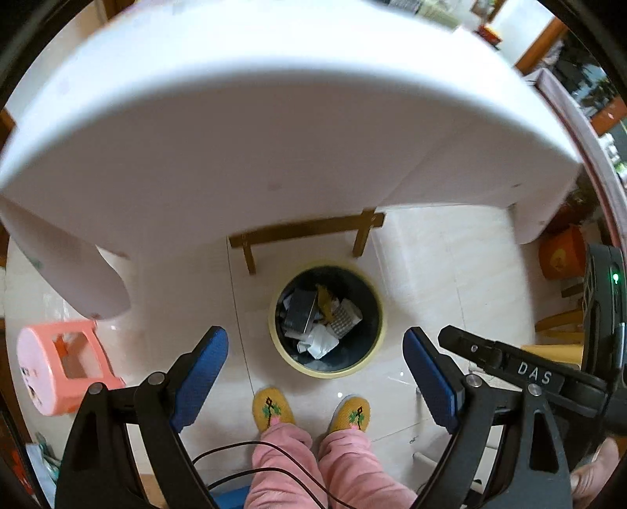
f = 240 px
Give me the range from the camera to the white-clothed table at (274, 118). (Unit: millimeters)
Roughly 113 mm from the viewpoint.

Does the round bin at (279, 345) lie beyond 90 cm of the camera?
no

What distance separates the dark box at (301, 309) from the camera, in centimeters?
It's about 54.9 cm away.

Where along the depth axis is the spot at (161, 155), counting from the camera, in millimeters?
I'd estimate 113 mm.

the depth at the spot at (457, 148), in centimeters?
About 16.4 cm from the camera.

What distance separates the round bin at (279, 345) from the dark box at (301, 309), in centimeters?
It comes to 10.8 cm.

